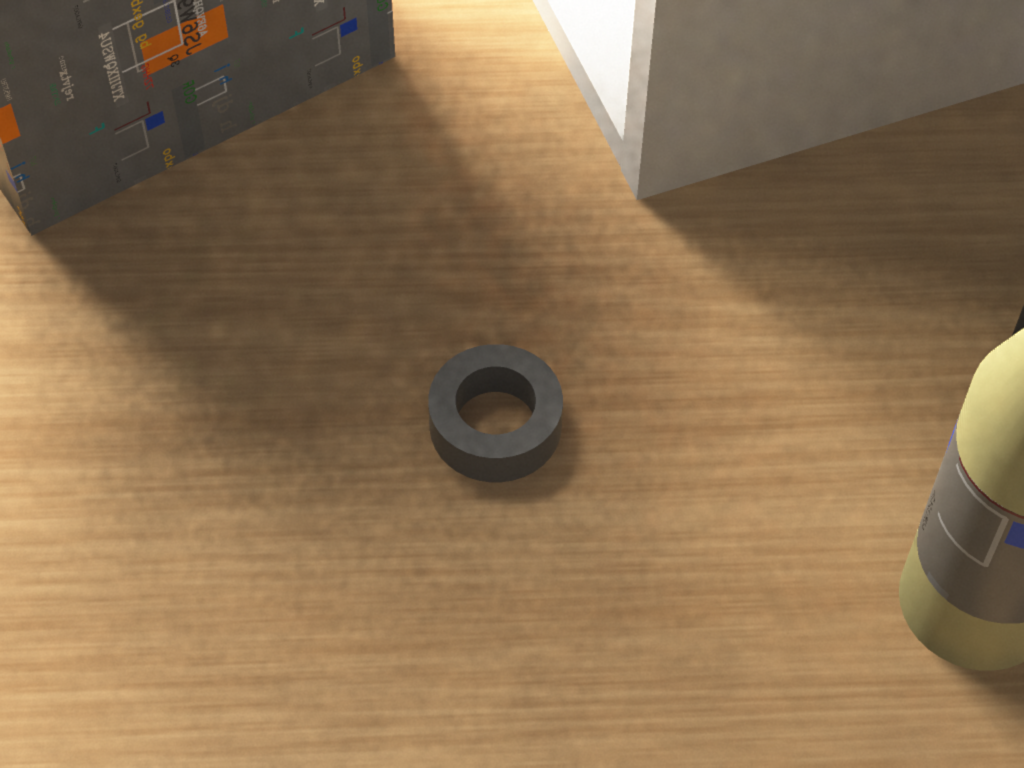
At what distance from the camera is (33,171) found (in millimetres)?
837

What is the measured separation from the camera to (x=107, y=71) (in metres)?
0.820

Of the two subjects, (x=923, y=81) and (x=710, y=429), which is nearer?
(x=710, y=429)

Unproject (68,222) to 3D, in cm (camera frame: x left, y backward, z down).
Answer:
(19.1, -87.1, -7.0)

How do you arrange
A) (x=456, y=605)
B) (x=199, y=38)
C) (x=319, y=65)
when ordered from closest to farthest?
(x=456, y=605)
(x=199, y=38)
(x=319, y=65)

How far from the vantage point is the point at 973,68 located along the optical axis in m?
0.894

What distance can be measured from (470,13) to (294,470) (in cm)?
25.5

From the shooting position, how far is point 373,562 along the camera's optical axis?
78.3 cm

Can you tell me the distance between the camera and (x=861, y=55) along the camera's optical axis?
0.855 m

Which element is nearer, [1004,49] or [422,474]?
[422,474]

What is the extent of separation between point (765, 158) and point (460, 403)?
0.186 metres

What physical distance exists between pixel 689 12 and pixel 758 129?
0.096m

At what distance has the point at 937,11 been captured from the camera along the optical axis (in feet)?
2.786

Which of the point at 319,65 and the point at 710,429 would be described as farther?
the point at 319,65

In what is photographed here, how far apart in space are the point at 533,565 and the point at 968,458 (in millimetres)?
188

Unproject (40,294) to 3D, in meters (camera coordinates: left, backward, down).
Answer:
(0.198, -0.850, -0.038)

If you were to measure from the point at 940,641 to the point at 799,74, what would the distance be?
0.815 feet

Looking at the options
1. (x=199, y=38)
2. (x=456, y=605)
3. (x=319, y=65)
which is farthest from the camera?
(x=319, y=65)

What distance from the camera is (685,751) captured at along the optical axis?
0.741 meters

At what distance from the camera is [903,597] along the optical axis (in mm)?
768

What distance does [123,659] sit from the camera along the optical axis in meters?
0.760

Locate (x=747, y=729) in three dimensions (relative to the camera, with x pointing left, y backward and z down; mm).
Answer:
(-87, -746, 128)

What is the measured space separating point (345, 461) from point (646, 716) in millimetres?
160
